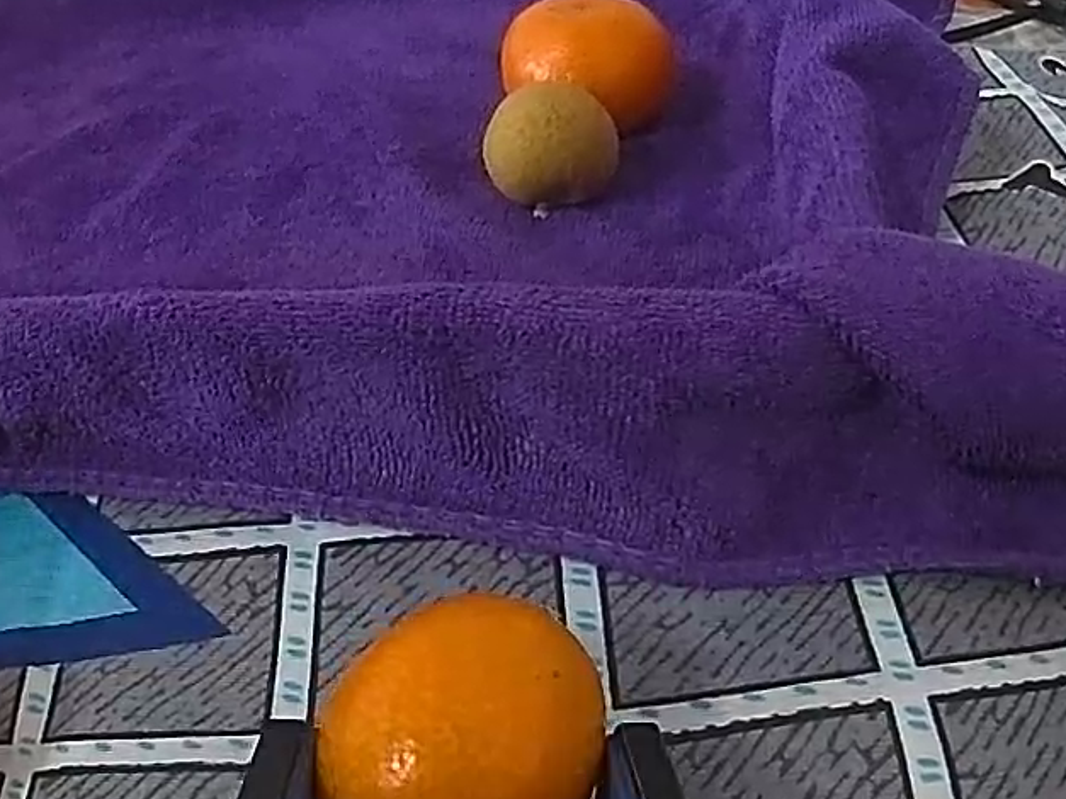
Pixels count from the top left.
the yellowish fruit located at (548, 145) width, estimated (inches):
1.1
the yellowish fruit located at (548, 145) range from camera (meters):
0.201
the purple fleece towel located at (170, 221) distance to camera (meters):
0.230
